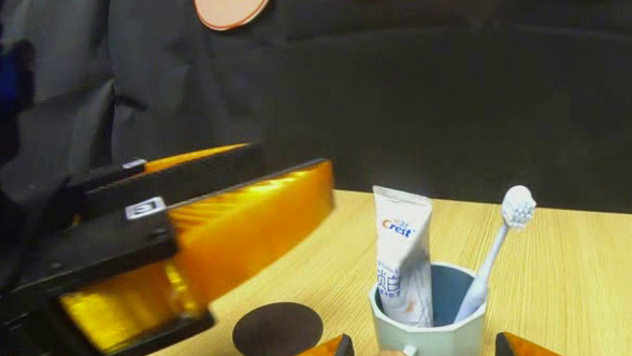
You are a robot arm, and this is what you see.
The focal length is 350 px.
lens-to-cup at (433, 355) distance	6.4 inches.
the surface at (400, 8)/the surface at (574, 344) closer to camera	The surface at (574, 344).
point-to-point distance the surface at (574, 344)–the cup at (433, 355)	5.9 inches.
